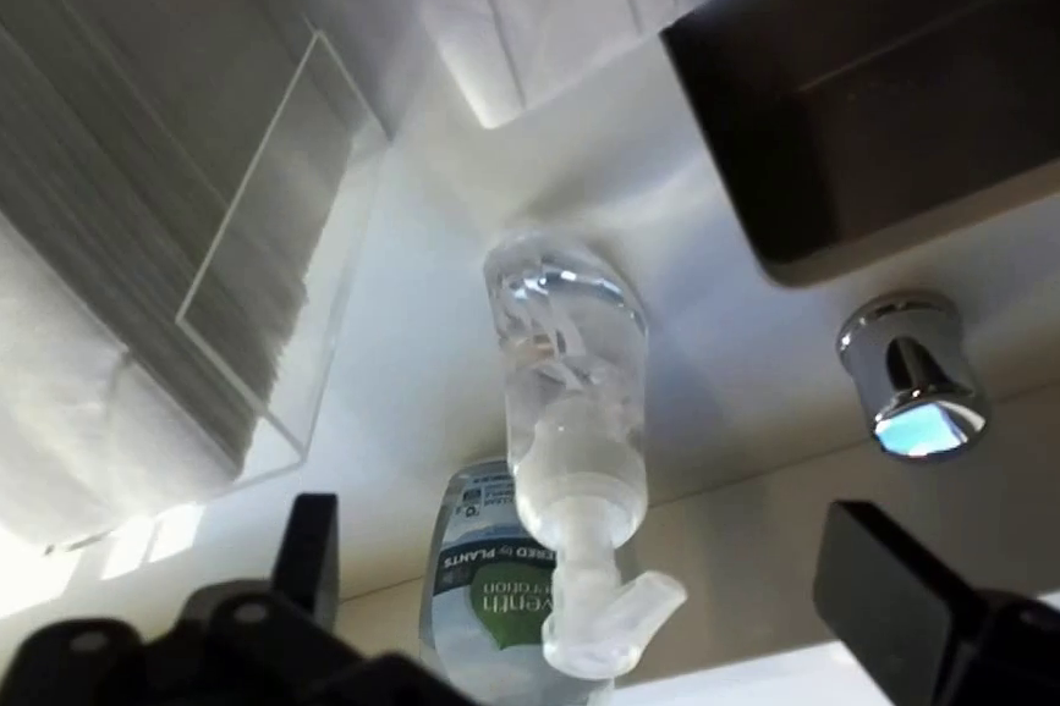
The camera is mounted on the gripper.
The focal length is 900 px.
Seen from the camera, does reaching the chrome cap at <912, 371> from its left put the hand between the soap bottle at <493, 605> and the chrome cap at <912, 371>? Yes.
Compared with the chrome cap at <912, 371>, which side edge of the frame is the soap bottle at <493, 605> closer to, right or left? Left.
